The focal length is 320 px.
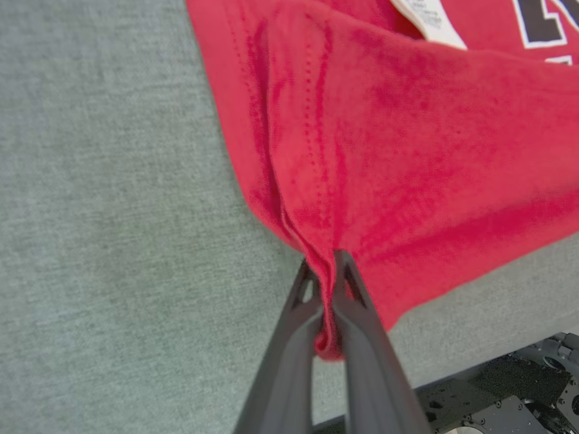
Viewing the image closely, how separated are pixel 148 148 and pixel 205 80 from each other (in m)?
0.032

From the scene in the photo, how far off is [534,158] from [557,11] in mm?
86

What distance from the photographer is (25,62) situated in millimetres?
105

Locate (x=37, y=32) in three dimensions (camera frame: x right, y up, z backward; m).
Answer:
(-0.079, 0.058, -0.103)

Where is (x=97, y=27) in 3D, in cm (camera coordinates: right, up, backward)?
(-6.2, 6.2, -10.7)

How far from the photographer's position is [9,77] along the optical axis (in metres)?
0.105

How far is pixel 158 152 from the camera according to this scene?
11.8cm

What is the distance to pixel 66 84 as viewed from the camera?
0.357 ft

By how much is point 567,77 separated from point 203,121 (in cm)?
17.6

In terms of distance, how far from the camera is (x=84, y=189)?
11.5 cm

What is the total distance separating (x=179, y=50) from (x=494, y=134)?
0.131 meters

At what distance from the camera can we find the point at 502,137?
13.4cm

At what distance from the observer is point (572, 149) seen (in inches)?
5.49

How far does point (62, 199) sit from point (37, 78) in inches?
1.56

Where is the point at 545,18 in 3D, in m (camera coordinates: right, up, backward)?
(0.131, 0.103, -0.146)

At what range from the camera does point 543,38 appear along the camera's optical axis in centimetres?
14.6

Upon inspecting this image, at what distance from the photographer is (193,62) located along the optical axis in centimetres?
11.6

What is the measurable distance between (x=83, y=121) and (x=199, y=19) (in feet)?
0.174
